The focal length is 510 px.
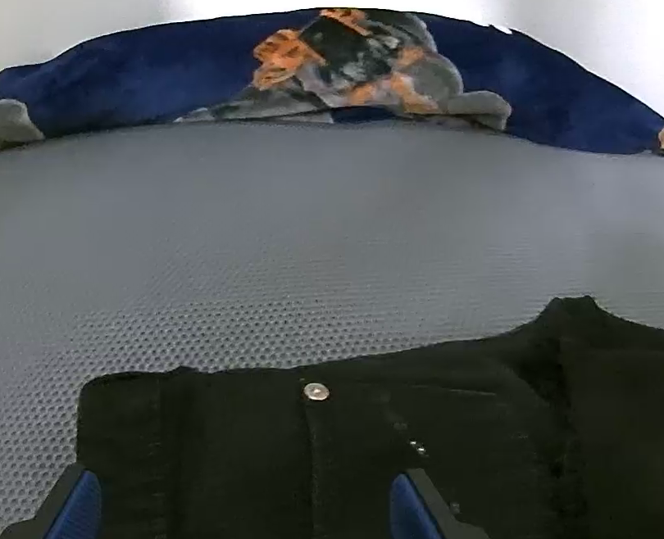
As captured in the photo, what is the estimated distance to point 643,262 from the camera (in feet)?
1.317

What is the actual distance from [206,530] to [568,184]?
18.59 inches

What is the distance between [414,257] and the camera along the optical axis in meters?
0.368

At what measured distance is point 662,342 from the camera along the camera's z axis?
285 millimetres

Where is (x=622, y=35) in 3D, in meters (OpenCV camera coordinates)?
(0.419, -0.337, 0.570)

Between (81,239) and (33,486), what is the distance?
0.691 feet

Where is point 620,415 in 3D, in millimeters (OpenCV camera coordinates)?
(156, 69, 228)

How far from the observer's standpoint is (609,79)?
0.612m

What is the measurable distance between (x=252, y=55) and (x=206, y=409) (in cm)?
39.7

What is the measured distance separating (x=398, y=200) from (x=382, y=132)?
0.419 feet

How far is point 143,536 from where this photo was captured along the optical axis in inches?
6.19

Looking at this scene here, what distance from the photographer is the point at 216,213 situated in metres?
0.390

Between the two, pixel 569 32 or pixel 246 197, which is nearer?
pixel 246 197

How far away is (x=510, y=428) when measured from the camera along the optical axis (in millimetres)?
221

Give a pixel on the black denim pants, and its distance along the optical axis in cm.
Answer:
(486, 455), 20.9 cm

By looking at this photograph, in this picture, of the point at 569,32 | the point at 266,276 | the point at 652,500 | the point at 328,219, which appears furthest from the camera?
the point at 569,32

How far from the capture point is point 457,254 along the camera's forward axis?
374 millimetres

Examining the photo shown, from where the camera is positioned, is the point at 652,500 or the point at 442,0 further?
the point at 442,0

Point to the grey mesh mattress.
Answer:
[241, 246]
